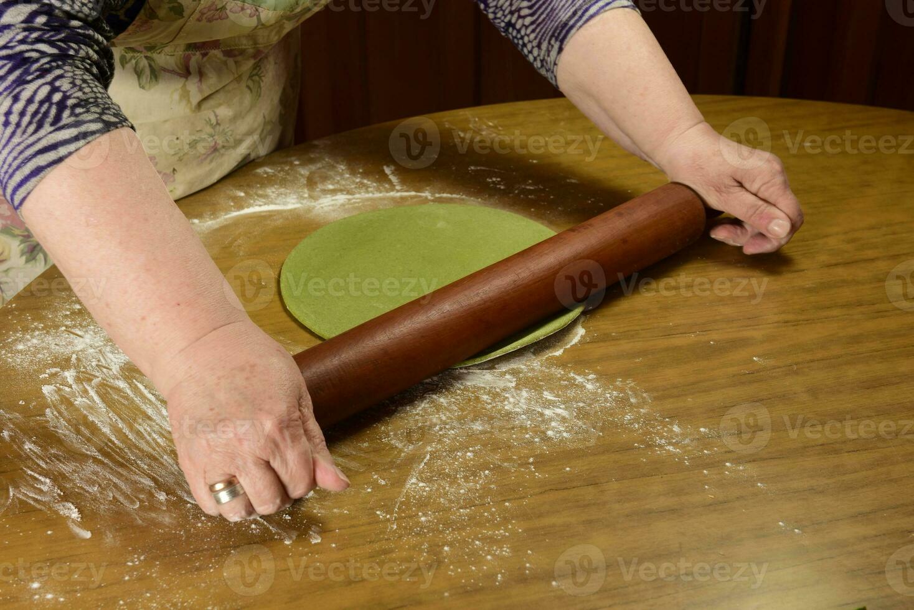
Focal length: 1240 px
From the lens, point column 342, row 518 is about 84.0 cm away.
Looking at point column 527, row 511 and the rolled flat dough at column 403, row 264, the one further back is the rolled flat dough at column 403, row 264.
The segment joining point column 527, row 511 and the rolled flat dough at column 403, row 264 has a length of 30.8 cm.
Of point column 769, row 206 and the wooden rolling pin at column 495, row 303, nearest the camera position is the wooden rolling pin at column 495, row 303.
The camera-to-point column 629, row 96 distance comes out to 115.5 cm.
